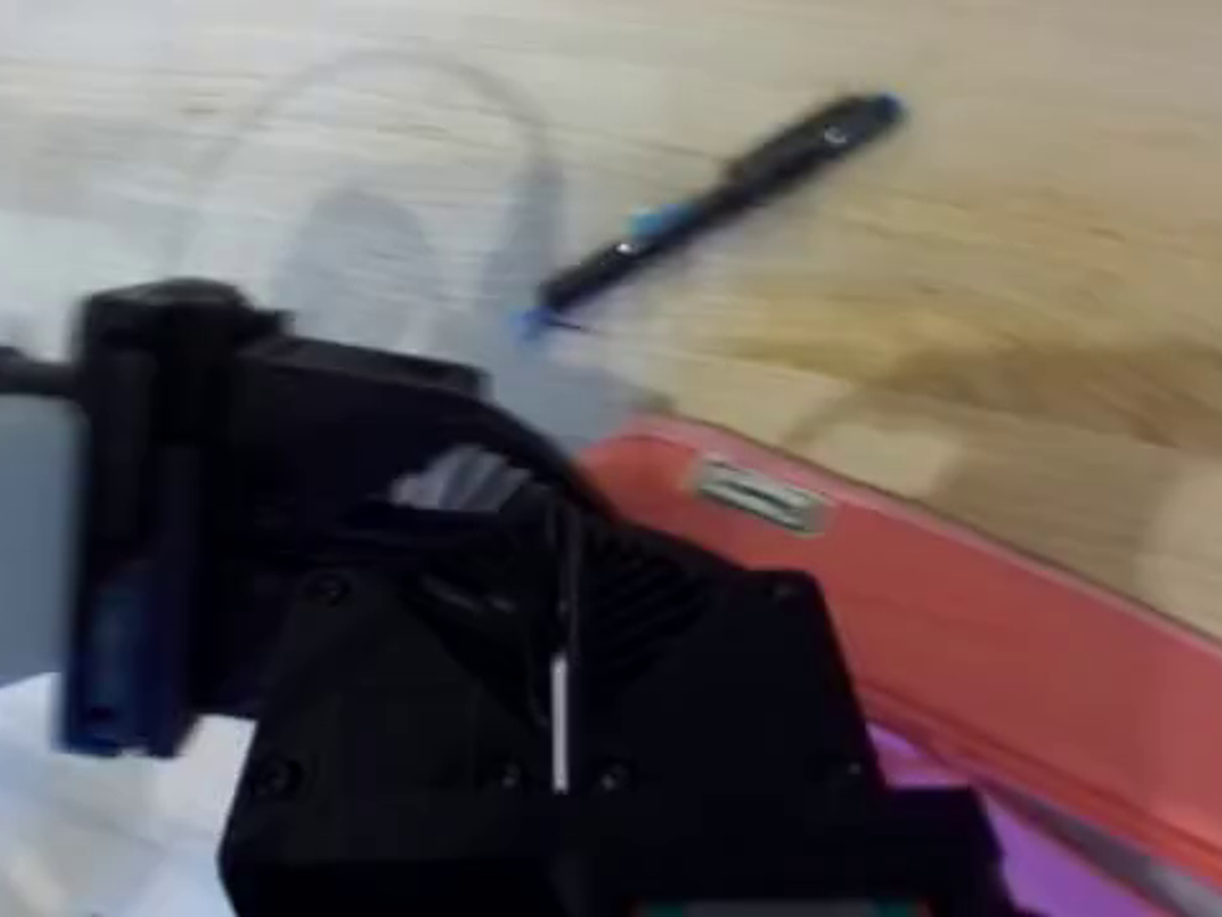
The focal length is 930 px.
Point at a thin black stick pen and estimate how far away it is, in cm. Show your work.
Location: (854, 123)
Endpoints: (540, 301), (893, 97)
Apparent size = sqrt((893 - 540)^2 + (301 - 97)^2) = 408 px
Actual size: about 12.6 cm
Distance from the camera = focal length * actual size / apparent size = 930 * 12.6 / 408 = 28.7 cm
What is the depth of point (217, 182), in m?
0.374
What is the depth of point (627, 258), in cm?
31.1
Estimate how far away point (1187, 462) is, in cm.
26.4
